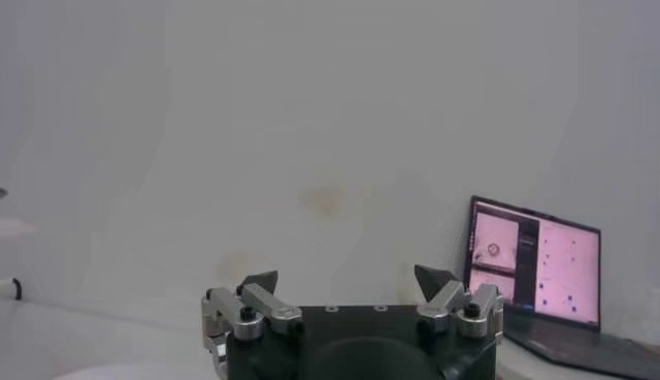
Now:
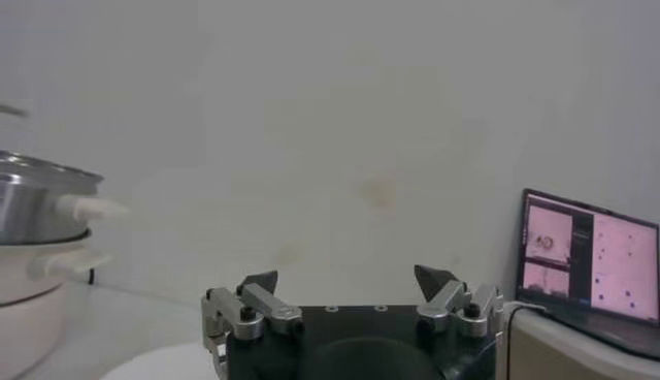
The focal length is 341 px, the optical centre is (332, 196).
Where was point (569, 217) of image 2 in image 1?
[515, 223]
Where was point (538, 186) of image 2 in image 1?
[486, 193]
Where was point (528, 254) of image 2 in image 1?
[474, 261]
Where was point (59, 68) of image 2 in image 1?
out of view
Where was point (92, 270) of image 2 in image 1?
[17, 283]
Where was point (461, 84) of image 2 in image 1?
[409, 91]
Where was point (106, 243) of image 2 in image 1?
[37, 256]
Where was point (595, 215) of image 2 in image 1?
[540, 221]
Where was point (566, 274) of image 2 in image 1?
[512, 280]
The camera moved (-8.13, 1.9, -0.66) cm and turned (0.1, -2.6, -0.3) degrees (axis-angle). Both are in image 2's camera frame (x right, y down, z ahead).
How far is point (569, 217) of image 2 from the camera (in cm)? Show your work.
In image 1: (515, 223)
Lens distortion: small
With the camera's turn undone = (515, 223) rotated by (-0.1, 2.6, 0.3) degrees = (535, 225)
Shift in x = 535 − 569 = -34 px
Pixels from centre = 535 − 332 = 203 px
Depth = (focal length × move right − pixels from centre × move ahead) / shift = (341 × (-8.13) − 203 × (-0.66)) / (-34) = (-2772.33 − (-133.98)) / (-34) = -2638.35 / (-34) = 77.6 cm
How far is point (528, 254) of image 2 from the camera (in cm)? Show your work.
In image 1: (474, 261)
Lens distortion: small
With the camera's turn undone = (474, 261) rotated by (-0.1, 2.6, 0.3) degrees = (492, 264)
Shift in x = 492 − 528 = -36 px
Pixels from centre = 492 − 332 = 160 px
Depth = (focal length × move right − pixels from centre × move ahead) / shift = (341 × (-8.13) − 160 × (-0.66)) / (-36) = (-2772.33 − (-105.6)) / (-36) = -2666.73 / (-36) = 74.1 cm
